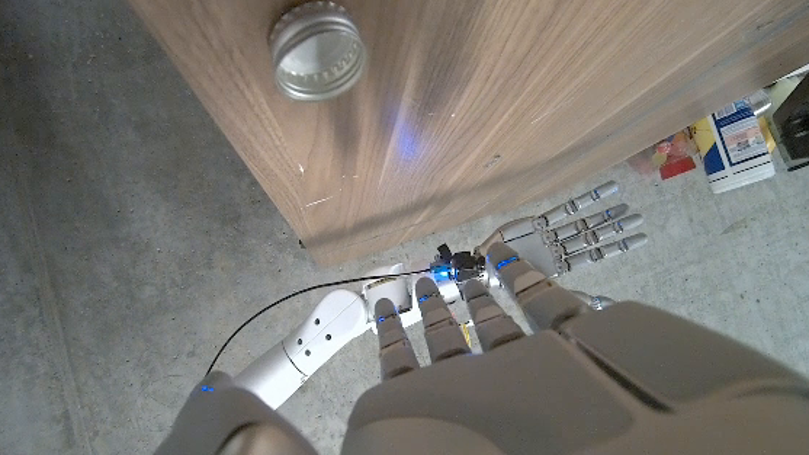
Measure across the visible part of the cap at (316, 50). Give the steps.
True size ≈ 3.6 cm
Opposite edges: (272, 58), (364, 43)
Apparent size = √((364 − 272)² + (58 − 43)²) = 93 px
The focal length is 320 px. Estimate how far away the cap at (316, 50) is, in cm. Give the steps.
Depth = focal length × true size ÷ apparent size = 320 × 3.6 ÷ 93 = 12.4 cm
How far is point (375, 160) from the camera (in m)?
0.282
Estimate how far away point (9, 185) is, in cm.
79.7
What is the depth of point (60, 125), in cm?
81.4
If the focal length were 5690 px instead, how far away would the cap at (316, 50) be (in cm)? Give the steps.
Depth = focal length × true size ÷ apparent size = 5690 × 3.6 ÷ 93 = 220.3 cm
